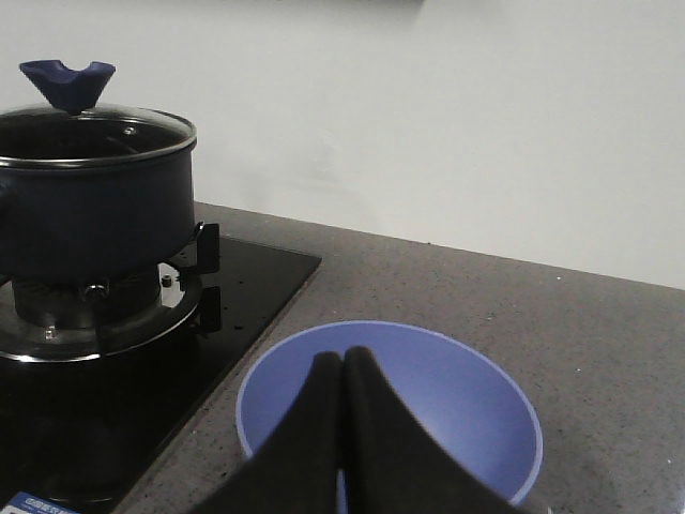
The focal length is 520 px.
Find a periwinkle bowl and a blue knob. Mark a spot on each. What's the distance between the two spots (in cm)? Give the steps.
Periwinkle bowl: at (461, 418), depth ≈ 30.7 cm
Blue knob: at (65, 80), depth ≈ 37.4 cm
Offset in the image plane ≈ 34.3 cm
Depth offset = 37.4 − 30.7 = 6.7 cm
Distance = √(offset in the image plane² + depth offset²) = √(34.3² + 6.7²) = 34.9 cm
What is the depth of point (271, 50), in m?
0.61
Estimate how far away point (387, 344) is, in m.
0.33
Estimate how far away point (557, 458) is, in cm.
33.4
